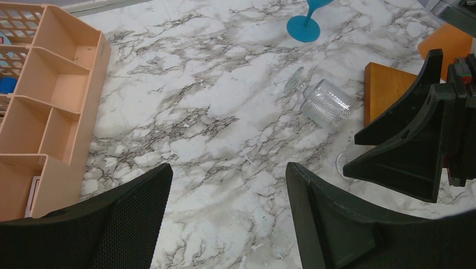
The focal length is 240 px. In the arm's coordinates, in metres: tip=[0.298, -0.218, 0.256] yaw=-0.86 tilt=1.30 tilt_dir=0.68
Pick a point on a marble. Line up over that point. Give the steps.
Marble: at (198, 113)
Going straight down, the gripper lands at: (218, 214)
Gap right in the picture ≈ -0.039 m
Gap up in the picture ≈ 0.169 m
Picture right, in the arm's axes = (cos(yaw), sin(yaw)) = (cos(-0.86), sin(-0.86)) = (0.652, -0.758)
Picture up, in the arm's axes = (-sin(yaw), cos(yaw)) = (0.758, 0.652)
Move = gap right * picture right + gap up * picture up = -0.039 * (0.652, -0.758) + 0.169 * (0.758, 0.652) = (0.103, 0.140) m
Goal = tip + move = (0.298, -0.218) + (0.103, 0.140) = (0.401, -0.078) m
Distance to move = sqrt(0.103^2 + 0.140^2) = 0.174 m
Lined up before moving (within 0.02 m)? 0.174 >= 0.02, so no
